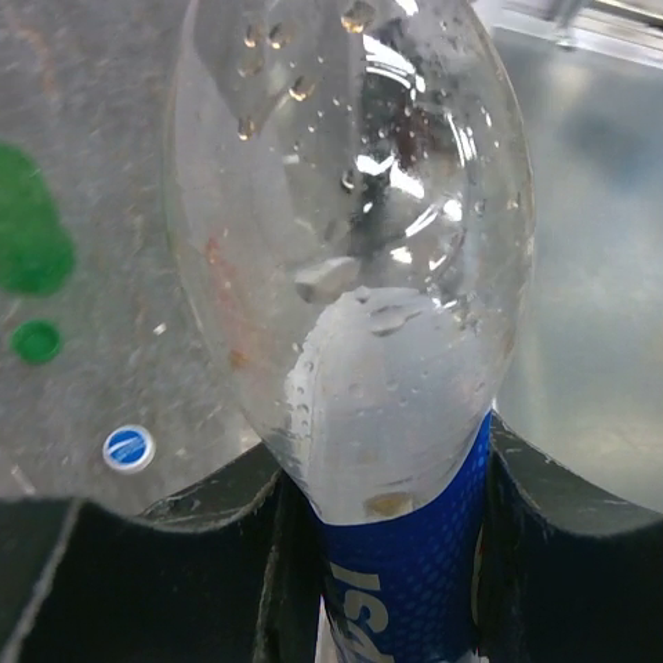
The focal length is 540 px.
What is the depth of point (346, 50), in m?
0.065
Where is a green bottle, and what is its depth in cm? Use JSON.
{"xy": [10, 223], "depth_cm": 32.1}
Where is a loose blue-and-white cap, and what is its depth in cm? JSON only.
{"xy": [129, 448], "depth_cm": 36.5}
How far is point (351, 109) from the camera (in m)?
0.065
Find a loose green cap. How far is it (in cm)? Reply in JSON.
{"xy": [37, 341], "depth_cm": 38.6}
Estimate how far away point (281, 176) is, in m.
0.065
